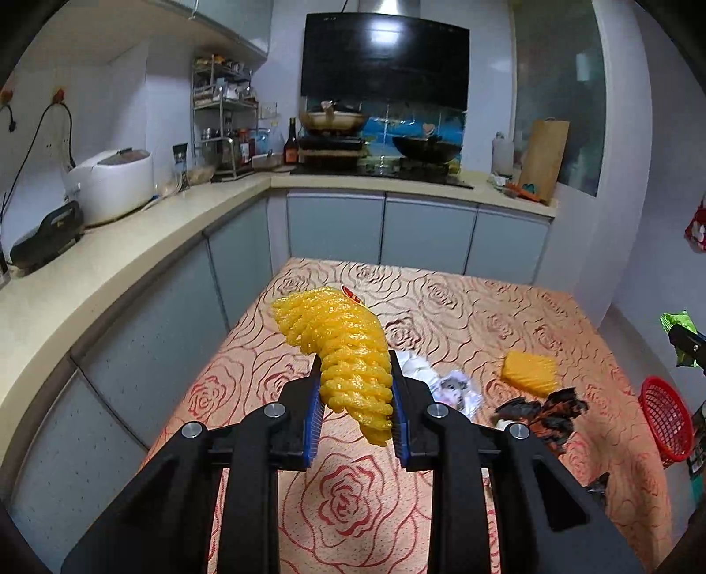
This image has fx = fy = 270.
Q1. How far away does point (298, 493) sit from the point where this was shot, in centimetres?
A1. 18.6 centimetres.

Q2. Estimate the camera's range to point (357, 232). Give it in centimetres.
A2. 101.2 centimetres.

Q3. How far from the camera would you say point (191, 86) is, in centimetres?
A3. 74.5 centimetres.

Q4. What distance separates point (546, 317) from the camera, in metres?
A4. 0.420 metres.

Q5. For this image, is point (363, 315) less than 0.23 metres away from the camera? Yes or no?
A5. Yes.

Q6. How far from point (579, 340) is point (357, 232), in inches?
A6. 32.4 inches.

